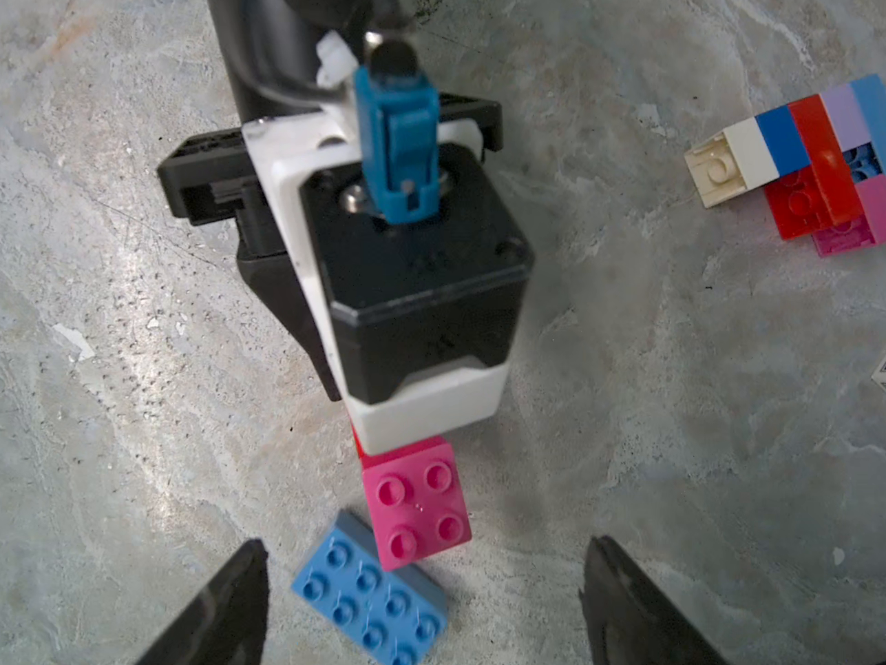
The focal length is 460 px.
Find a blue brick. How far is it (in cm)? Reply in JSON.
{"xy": [389, 608], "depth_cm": 21.1}
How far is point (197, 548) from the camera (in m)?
0.216
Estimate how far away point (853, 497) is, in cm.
25.7
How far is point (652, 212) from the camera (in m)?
0.255
